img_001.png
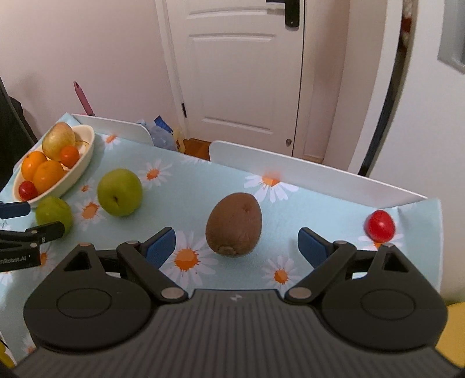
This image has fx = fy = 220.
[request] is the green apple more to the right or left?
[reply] left
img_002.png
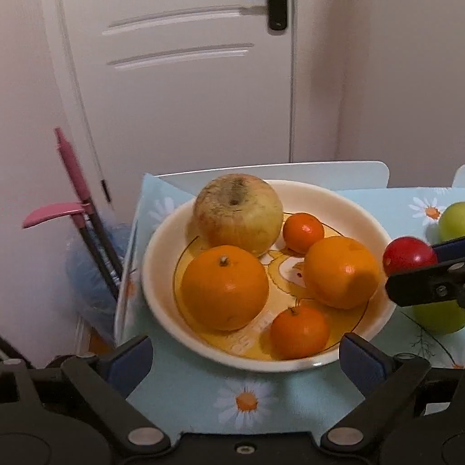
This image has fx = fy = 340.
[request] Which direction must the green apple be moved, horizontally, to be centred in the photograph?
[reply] left
